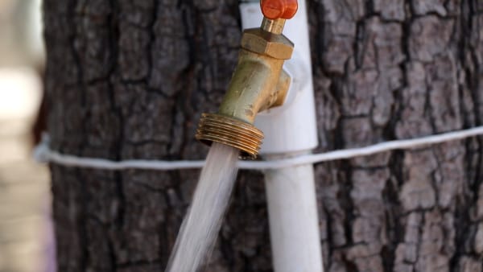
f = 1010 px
So how far away from us is the hex nut on faucet seen at (267, 43) in this picture? -> 42.2 cm.
Find the depth of the brass threading seen at (230, 133). -> 40.5 cm.
Distance of the metal fitting seen at (250, 89) from the lens? -> 42.0 cm.
What's the camera depth reading for the point at (399, 195)? -> 50.2 cm.
I'd like the distance from the camera to the point at (452, 179). -> 50.9 cm.
the depth at the point at (163, 135)? -> 51.0 cm.
